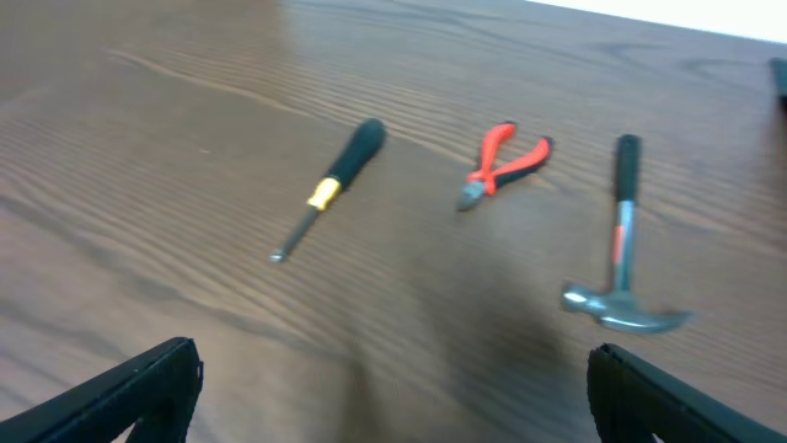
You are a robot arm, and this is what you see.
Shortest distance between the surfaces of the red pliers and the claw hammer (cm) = 4.7
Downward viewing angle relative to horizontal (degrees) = 50
